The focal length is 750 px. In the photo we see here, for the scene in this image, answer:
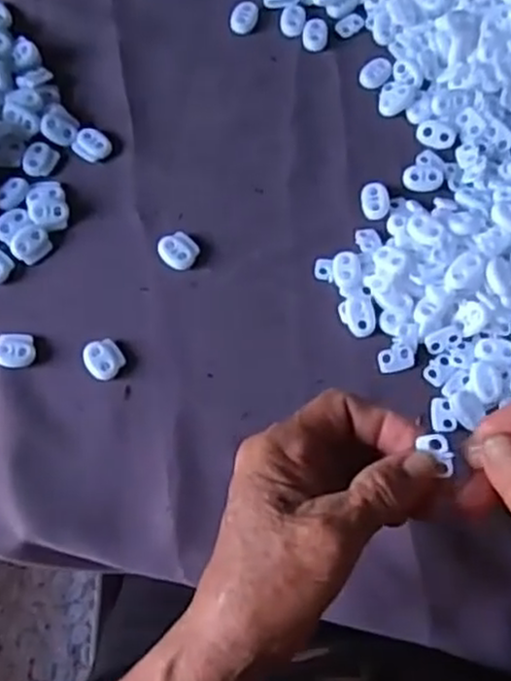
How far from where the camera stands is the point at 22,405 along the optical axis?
391 mm

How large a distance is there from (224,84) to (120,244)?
12.7 cm

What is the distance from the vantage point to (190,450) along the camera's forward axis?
0.38 m

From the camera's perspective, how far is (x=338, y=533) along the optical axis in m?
0.26

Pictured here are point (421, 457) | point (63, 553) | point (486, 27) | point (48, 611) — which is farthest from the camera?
point (48, 611)

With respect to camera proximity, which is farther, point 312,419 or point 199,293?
point 199,293

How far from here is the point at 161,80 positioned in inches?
18.76

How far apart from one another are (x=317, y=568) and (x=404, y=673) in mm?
154

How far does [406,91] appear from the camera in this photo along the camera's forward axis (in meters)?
0.47

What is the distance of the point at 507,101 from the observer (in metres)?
0.46

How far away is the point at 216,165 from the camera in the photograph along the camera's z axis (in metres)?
0.45

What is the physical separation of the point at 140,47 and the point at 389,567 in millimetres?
348

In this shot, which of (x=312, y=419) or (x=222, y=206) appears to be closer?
(x=312, y=419)

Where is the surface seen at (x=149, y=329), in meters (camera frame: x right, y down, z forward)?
(-0.058, -0.005, 0.410)

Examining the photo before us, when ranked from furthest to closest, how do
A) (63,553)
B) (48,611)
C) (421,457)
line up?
(48,611)
(63,553)
(421,457)

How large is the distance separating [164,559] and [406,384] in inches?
6.10

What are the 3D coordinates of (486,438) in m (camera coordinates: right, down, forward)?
(0.086, 0.037, 0.282)

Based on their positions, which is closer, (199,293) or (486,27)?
(199,293)

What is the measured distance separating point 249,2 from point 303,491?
34.5 cm

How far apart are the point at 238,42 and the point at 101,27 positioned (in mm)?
88

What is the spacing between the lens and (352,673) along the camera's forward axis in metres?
0.35

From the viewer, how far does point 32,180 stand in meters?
0.44

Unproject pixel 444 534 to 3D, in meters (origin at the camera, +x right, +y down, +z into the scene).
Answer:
(0.092, 0.095, 0.361)
